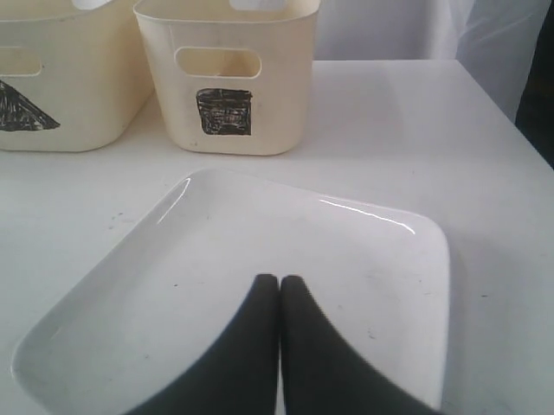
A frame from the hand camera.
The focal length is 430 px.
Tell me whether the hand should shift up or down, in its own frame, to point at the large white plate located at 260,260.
In the gripper's frame, pointing straight at the large white plate located at 260,260 requires the gripper to move down.
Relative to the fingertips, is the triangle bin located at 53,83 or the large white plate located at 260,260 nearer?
Measured against the triangle bin located at 53,83 and the large white plate located at 260,260, the gripper tips sit closer to the large white plate.
